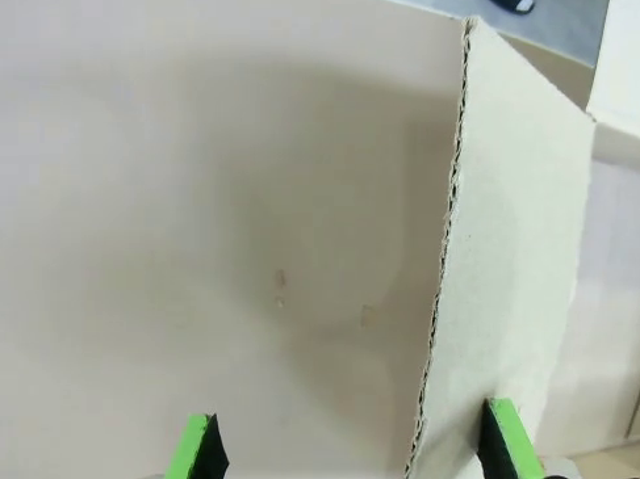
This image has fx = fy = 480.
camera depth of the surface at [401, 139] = 10.7 inches
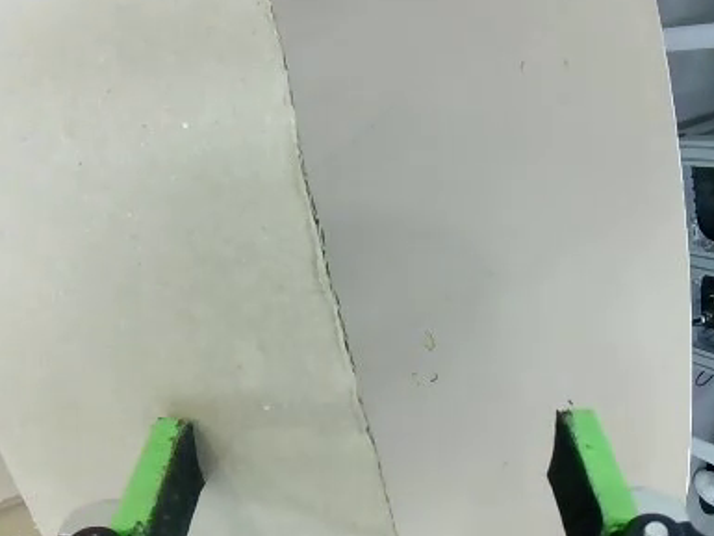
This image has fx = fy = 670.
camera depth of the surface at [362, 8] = 12.1 inches
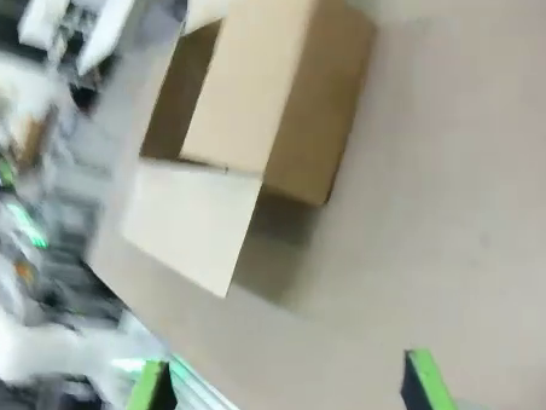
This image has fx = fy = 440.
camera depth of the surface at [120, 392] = 34.9 inches
